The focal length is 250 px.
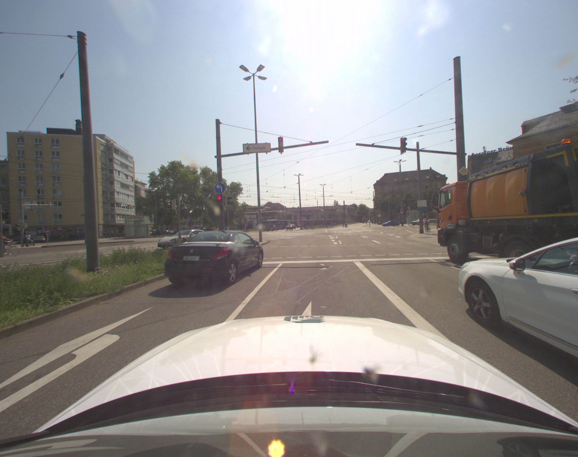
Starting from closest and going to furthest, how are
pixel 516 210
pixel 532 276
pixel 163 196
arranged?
1. pixel 532 276
2. pixel 516 210
3. pixel 163 196

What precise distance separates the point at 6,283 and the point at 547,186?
470 inches

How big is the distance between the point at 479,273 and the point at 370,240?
17357 mm

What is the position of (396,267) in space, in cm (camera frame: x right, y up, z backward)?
(367, -131, -813)

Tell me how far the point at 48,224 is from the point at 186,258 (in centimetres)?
6924

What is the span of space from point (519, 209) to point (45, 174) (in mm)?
76765

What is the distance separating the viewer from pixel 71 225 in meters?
56.1

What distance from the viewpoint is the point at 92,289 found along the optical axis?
217 inches

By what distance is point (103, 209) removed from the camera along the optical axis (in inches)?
2360

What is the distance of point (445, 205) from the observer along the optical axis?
31.3 feet

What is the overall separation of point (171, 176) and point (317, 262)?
67909 mm

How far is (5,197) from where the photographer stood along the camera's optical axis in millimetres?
55887

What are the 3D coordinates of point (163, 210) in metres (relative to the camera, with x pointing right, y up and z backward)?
(-32.11, 4.70, -64.81)

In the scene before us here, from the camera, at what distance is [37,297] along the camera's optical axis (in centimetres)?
508

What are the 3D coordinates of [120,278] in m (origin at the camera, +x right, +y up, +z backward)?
(-4.31, -1.26, -6.58)

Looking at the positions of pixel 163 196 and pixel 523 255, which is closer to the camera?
pixel 523 255

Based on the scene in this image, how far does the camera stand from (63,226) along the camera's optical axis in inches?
2203

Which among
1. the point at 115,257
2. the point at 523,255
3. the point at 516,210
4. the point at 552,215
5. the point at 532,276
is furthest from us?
the point at 115,257

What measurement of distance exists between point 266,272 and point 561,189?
7.66 m

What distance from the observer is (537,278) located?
260 cm

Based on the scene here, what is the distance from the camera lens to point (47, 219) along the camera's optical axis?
182 feet

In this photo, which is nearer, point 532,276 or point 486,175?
point 532,276
